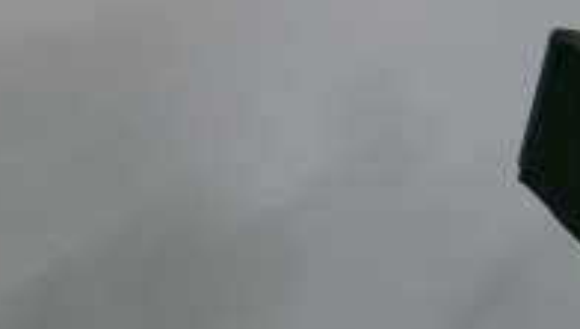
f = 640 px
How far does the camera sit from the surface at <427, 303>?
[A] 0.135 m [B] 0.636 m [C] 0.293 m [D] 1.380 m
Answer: A
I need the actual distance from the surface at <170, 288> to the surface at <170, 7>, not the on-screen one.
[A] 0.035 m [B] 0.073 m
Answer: B
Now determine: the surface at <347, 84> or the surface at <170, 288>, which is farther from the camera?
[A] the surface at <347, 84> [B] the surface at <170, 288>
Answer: A
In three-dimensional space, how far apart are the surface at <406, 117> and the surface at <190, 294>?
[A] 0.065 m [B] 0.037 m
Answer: A
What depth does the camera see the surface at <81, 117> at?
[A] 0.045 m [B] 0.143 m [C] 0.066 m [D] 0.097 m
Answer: B
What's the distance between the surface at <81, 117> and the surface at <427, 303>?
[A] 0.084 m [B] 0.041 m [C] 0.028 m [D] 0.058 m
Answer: A
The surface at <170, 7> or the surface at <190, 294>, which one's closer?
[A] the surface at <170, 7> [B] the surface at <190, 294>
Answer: B
